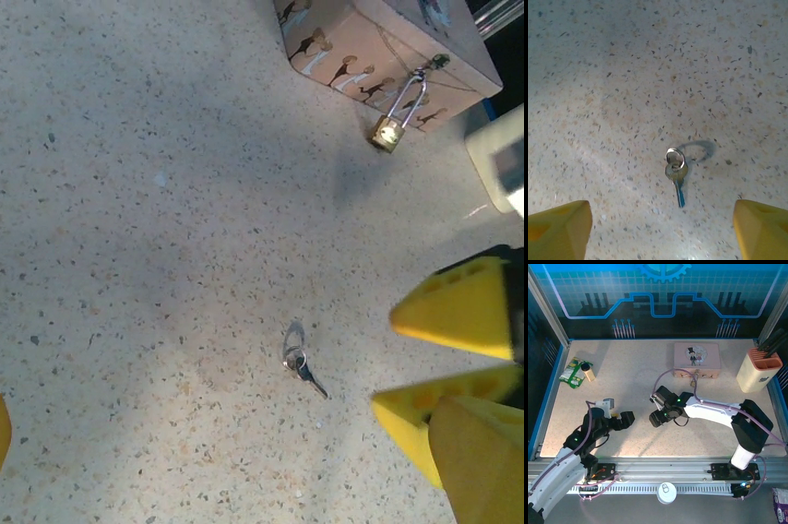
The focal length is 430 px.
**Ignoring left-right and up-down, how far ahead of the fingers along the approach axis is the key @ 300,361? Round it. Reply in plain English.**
Approximately 6 inches.

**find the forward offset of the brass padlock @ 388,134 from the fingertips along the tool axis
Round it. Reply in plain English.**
It's 14 inches.

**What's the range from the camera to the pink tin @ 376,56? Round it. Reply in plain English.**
It's 15 inches away.

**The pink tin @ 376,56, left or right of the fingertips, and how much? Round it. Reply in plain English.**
5 inches to the right, roughly.

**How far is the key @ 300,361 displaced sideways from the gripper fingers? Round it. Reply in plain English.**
Approximately 2 inches to the right.

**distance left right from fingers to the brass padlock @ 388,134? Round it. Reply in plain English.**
Best guess: 6 inches to the right.

